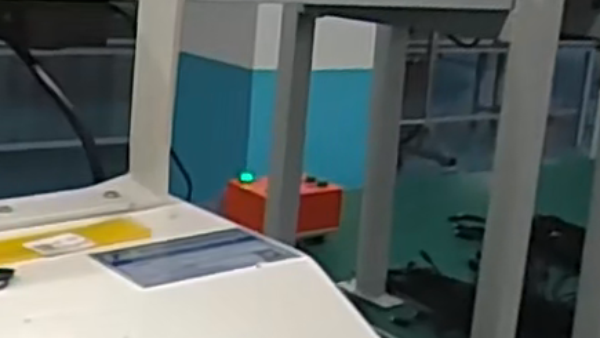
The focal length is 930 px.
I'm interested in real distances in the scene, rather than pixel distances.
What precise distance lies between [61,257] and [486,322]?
511 mm

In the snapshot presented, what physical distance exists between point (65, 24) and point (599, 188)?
558 millimetres

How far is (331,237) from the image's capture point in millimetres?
1423

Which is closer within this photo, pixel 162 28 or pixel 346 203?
pixel 162 28

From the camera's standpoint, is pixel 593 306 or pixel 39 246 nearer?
pixel 39 246

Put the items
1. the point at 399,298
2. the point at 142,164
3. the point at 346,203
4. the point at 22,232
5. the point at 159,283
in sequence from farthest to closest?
the point at 346,203 > the point at 399,298 > the point at 142,164 > the point at 22,232 > the point at 159,283

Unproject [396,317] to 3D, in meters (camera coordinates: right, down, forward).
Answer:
(0.120, 0.185, 1.164)

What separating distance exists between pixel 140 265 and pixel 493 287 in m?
0.48

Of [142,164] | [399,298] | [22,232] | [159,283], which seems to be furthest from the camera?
[399,298]

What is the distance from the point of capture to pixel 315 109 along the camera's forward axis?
4.468 ft

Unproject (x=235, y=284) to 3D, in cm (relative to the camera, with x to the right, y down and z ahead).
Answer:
(-3.3, 5.8, 46.4)

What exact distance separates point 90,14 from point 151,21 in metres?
0.16

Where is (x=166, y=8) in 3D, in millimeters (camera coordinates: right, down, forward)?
(-77, -92, 532)

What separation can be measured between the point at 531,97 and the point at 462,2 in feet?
0.35

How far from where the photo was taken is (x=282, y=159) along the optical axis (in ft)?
3.57

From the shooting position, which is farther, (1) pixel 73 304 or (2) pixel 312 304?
(2) pixel 312 304

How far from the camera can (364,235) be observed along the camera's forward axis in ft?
3.96

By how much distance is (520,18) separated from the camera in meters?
0.82

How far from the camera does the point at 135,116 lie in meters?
0.58

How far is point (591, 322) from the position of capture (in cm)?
96.7

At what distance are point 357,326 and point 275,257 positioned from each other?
0.06m

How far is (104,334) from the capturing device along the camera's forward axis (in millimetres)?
406

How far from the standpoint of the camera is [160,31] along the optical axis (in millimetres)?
539
